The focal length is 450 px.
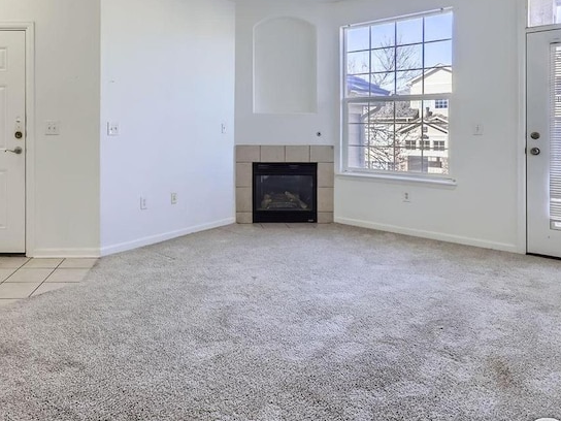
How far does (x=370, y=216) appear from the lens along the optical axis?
4885mm

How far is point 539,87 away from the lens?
3905 mm

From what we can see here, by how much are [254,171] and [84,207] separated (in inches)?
79.8

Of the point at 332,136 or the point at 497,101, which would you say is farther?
the point at 332,136

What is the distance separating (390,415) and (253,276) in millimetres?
1579

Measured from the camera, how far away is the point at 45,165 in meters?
3.25

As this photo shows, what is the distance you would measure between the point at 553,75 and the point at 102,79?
3.55 metres

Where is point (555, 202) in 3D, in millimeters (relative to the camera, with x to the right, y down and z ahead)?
(2076, -108, 3996)

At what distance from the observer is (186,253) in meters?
3.67

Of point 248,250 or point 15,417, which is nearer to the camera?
point 15,417

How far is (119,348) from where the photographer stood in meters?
2.02

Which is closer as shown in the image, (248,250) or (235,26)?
(248,250)

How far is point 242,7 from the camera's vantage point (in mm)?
4591

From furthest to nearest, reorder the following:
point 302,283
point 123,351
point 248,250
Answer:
1. point 248,250
2. point 302,283
3. point 123,351

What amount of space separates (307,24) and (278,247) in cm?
252

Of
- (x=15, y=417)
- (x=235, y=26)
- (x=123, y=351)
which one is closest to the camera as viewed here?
(x=15, y=417)

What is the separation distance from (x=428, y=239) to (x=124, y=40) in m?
3.27

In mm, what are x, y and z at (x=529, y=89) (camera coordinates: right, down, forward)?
(1947, -1013, 3947)

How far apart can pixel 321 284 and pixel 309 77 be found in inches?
105

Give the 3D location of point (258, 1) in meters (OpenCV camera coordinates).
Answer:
(-0.25, -2.25, 4.59)

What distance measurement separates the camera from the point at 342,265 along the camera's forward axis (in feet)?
11.6

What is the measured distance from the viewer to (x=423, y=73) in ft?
14.6

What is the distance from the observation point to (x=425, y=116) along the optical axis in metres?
4.52
